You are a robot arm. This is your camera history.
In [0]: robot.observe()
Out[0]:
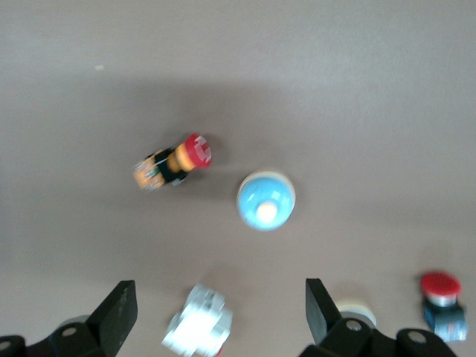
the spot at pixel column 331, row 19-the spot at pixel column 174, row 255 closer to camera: the spot at pixel column 331, row 19
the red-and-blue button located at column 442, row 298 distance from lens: 317 mm
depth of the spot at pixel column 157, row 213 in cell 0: 351 mm
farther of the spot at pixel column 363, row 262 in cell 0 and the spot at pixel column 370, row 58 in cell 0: the spot at pixel column 363, row 262 in cell 0
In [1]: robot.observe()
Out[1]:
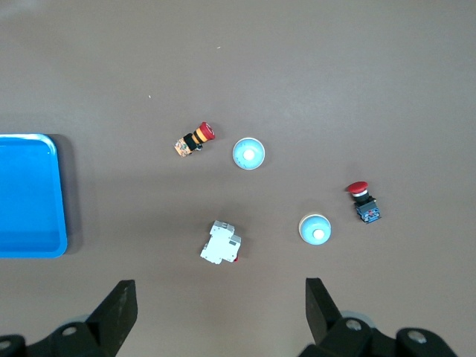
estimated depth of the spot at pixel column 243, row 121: 572 mm
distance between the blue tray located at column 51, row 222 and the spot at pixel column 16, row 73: 318 mm
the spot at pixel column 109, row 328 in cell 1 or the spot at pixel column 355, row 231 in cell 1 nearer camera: the spot at pixel column 109, row 328 in cell 1
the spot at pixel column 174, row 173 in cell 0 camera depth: 305 mm
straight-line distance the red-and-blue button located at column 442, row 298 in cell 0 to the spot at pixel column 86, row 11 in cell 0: 487 mm
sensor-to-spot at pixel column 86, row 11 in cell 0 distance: 288 mm
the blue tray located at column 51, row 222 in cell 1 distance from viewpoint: 627 mm
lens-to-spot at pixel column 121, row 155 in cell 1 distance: 597 mm
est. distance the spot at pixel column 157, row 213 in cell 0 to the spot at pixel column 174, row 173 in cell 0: 74 mm
